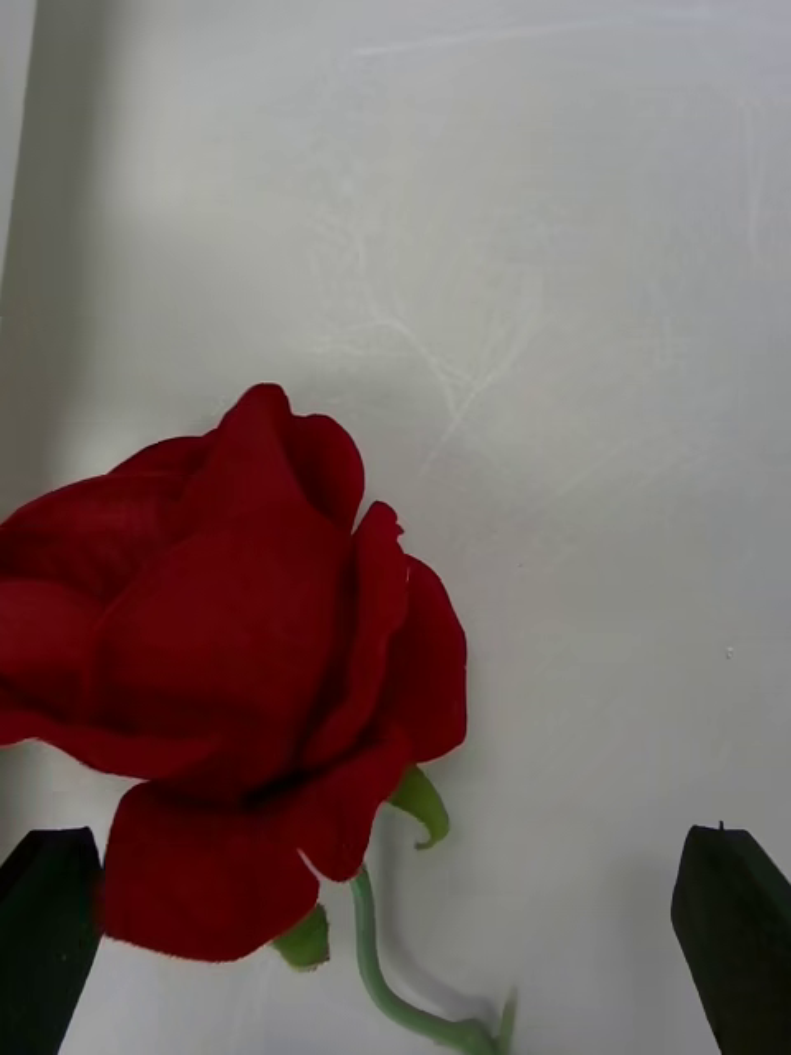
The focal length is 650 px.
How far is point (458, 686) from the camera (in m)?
0.13
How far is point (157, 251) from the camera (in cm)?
15.7
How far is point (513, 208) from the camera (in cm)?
15.2
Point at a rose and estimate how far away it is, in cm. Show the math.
Pixel: (229, 676)
Edge pixels: (111, 471), (344, 881)
Apparent span = √((344 − 111)² + (881 − 471)²) = 472 px
Real span ≈ 6.8 cm
Distance from the camera = focal length × real span / apparent span = 650 × 6.8 / 472 = 9.4 cm
